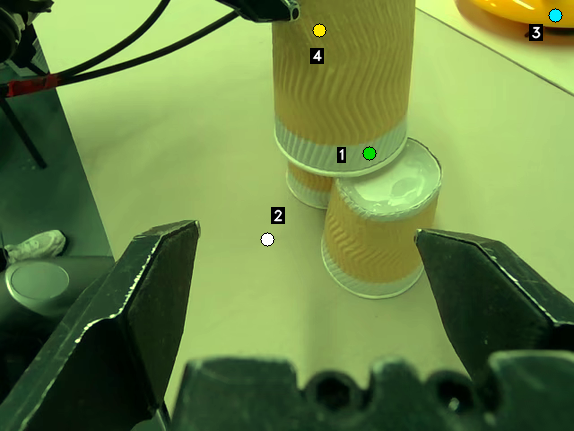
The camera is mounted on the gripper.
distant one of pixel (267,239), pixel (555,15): Pixel (555,15).
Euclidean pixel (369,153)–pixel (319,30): 6.1 centimetres.
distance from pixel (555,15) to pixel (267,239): 32.6 centimetres.
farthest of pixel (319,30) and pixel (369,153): Pixel (369,153).
